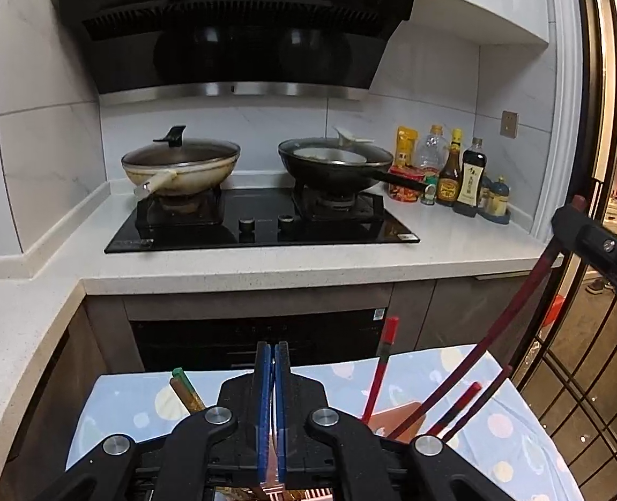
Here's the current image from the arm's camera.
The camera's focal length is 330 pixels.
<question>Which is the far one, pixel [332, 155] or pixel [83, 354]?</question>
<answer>pixel [332, 155]</answer>
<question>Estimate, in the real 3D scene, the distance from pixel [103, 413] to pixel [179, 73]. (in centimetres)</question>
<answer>92.5</answer>
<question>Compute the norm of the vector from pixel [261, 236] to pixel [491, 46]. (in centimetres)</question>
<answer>120.3</answer>
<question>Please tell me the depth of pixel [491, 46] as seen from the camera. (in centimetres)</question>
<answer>99.9</answer>
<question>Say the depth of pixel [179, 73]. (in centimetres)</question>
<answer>84.7</answer>
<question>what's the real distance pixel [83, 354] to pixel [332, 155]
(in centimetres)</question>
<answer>75.7</answer>
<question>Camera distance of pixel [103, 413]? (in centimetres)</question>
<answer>35.3</answer>
